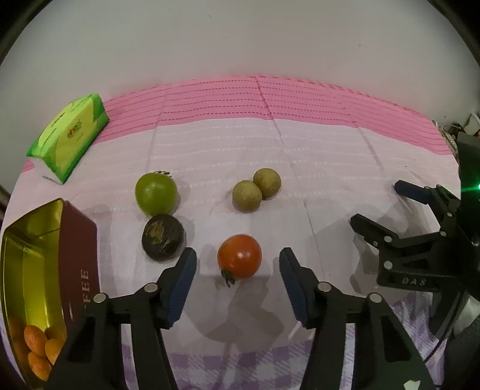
(1) To centre the dark fruit at x=162, y=238 in the photo, should the camera be panned right or left?
Solution: Left
(2) Would pushing the red tomato at x=239, y=256 to the left, as seen from the camera, move it toward the dark fruit at x=162, y=238?
Solution: Yes
